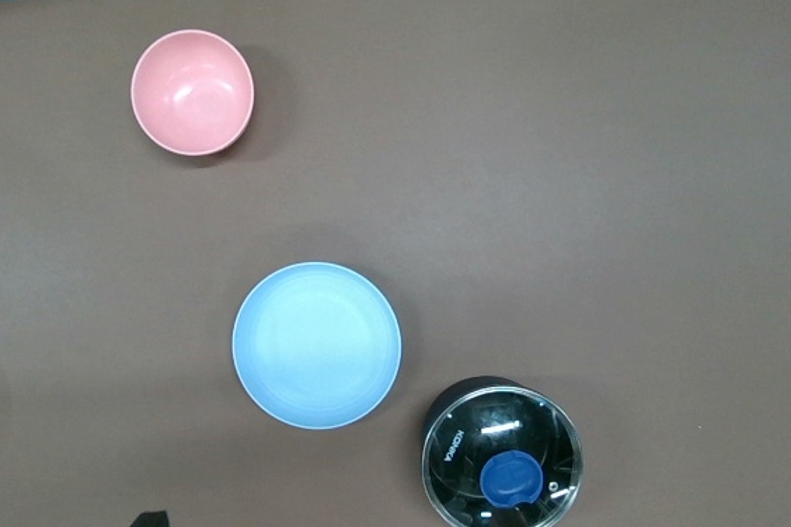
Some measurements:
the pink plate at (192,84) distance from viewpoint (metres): 0.623
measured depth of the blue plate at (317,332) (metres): 0.652
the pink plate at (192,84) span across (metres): 0.135
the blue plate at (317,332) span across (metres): 0.198
